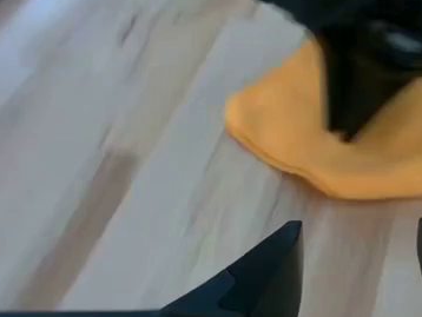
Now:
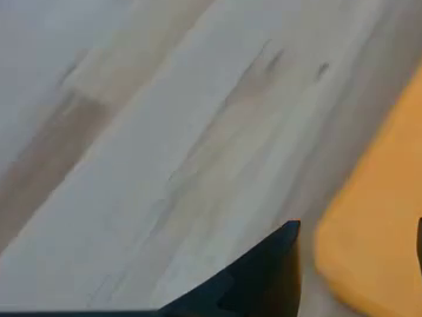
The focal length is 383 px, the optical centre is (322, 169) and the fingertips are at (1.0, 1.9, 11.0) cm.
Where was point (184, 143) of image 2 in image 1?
[195, 174]
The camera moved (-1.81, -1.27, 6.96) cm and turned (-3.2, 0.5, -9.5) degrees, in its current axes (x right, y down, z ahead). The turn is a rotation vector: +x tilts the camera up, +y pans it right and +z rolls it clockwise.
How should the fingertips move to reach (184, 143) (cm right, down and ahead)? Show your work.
Match in image 1: (195, 174)
Lens distortion: small, but the shift is too small to rely on once the turn is undone
Depth by eye ≈ 18.9 cm
Right of the camera = (x - centre x) · depth / focal length = (184 - 322) · 18.9 / 383 = -6.8 cm
Down from the camera = (y - centre y) · depth / focal length = (143 - 169) · 18.9 / 383 = -1.3 cm
From the fingertips = (right, down, depth) - fingertips = (-6.8, -1.3, 18.9) - (1.0, 1.9, 11.0) = (-7.8, -3.2, 7.9) cm
If I closed now, would that point be between the fingertips? no
